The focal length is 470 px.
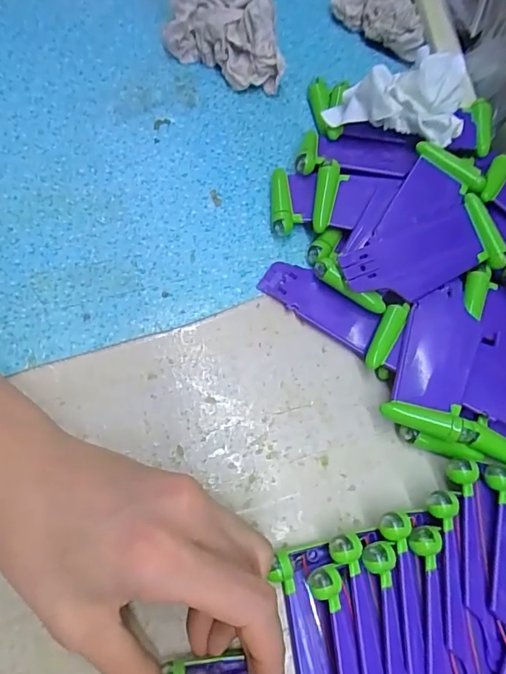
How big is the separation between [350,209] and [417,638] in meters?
0.21

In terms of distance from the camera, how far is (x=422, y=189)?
26.1 centimetres

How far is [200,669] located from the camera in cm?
20.4

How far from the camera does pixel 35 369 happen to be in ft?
0.81

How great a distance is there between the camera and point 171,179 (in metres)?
0.29

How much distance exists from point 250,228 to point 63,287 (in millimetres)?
112

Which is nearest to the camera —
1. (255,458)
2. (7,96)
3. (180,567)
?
(180,567)

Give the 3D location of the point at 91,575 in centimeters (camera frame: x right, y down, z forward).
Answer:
(-5.9, 8.7, 17.0)

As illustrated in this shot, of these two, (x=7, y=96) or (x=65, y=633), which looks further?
(x=7, y=96)

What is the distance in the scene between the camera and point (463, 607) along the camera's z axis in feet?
0.68

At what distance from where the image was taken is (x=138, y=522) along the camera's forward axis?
17.2 cm

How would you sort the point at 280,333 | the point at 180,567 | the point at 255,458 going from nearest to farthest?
1. the point at 180,567
2. the point at 255,458
3. the point at 280,333

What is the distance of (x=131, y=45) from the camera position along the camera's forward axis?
0.32 meters

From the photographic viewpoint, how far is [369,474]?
9.47 inches

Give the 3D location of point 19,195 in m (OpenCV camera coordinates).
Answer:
(-0.137, -0.083, 0.276)

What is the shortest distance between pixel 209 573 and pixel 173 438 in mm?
84

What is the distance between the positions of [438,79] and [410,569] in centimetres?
26.0

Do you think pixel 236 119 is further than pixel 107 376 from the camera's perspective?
Yes

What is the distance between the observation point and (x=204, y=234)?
278mm

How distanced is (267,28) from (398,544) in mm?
297

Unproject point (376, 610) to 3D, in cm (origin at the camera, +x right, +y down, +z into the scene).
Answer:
(5.4, 12.0, 20.5)

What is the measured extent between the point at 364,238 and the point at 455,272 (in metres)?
0.05

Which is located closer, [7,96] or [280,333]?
[280,333]
